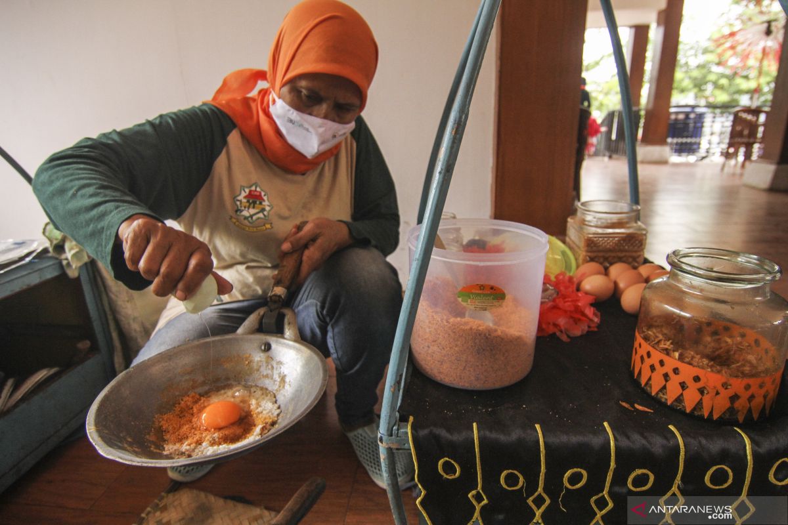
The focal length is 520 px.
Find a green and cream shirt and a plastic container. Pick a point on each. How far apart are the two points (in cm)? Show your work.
Green and cream shirt: pixel (213, 192), depth ≈ 87.0 cm
Plastic container: pixel (480, 302), depth ≈ 56.1 cm
Gap across the image ≈ 42.8 cm
Depth gap = 87.0 - 56.1 = 30.9 cm
Total distance = √(gap across the image² + depth gap²) = √(42.8² + 30.9²) = 52.8 cm
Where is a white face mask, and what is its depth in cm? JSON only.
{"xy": [307, 129], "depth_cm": 83.2}
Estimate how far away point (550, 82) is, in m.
1.175
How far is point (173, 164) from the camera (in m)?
0.796
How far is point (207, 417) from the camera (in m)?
0.612
